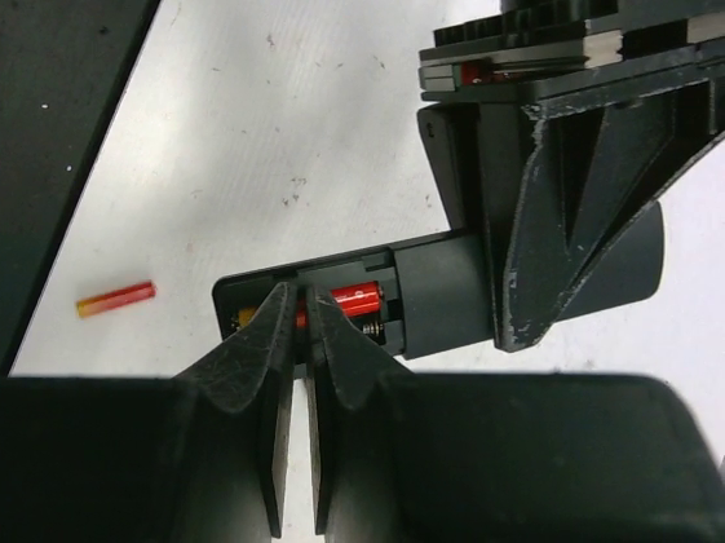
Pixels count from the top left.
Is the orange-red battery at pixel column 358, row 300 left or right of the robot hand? Right!
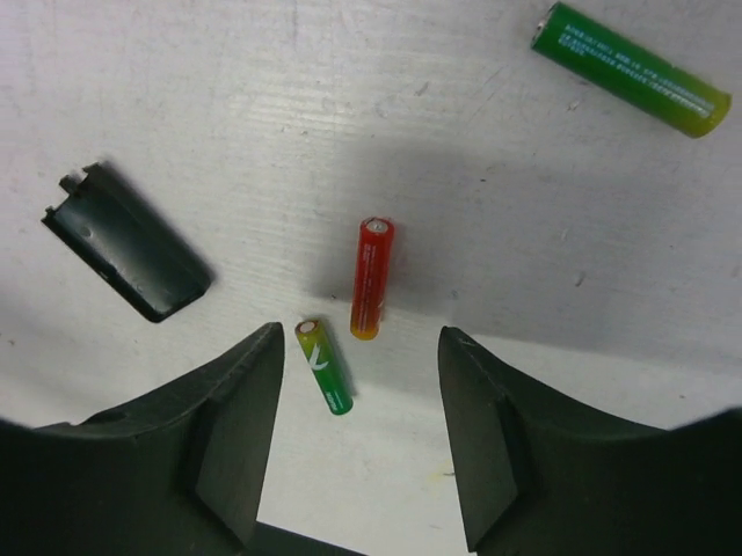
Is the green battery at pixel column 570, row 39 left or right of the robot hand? Right!
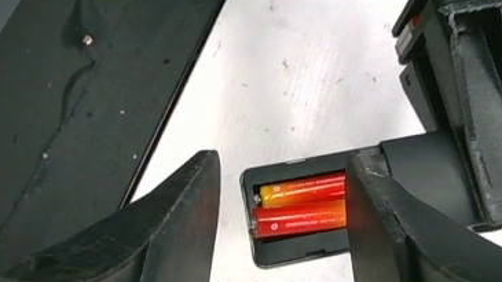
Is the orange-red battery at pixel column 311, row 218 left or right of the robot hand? Right!
